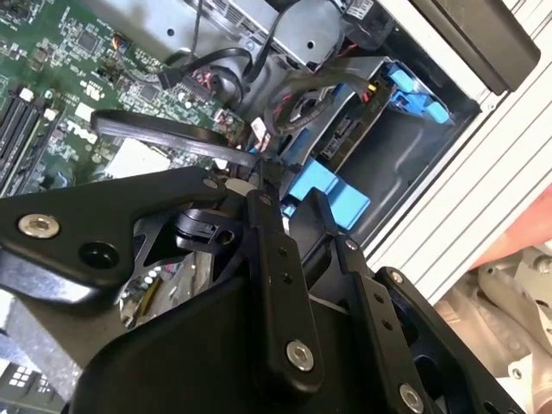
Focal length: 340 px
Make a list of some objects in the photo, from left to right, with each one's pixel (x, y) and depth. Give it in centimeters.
1. black memory slot: [33, 157]; 29.4 cm
2. green circuit board: [57, 56]; 27.8 cm
3. black plastic part: [92, 256]; 6.7 cm
4. black plastic part: [370, 32]; 20.2 cm
5. black plastic part: [486, 34]; 18.6 cm

